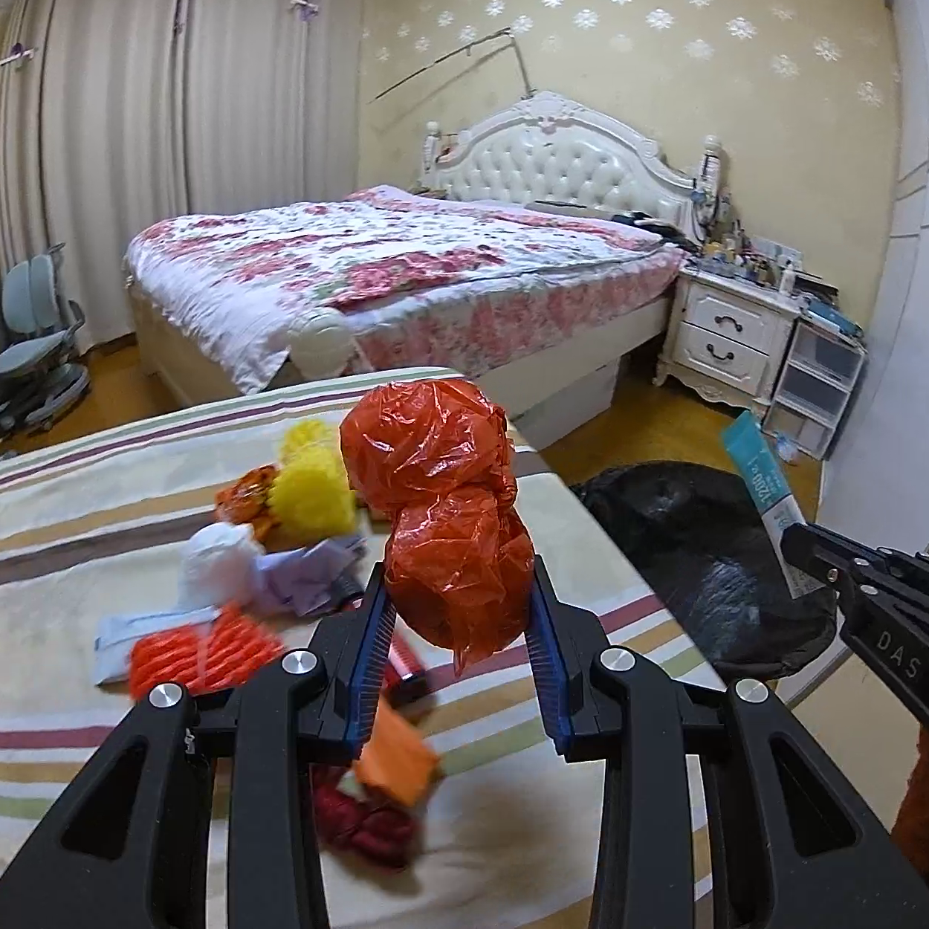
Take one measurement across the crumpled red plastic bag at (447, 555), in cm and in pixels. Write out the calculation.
Physical size ≈ 7.0 cm
Edges: (413, 385), (470, 663)
Apparent size = √((470 − 413)² + (663 − 385)²) = 284 px
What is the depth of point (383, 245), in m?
1.009
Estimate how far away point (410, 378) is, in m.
0.457
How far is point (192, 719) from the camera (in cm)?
5.9
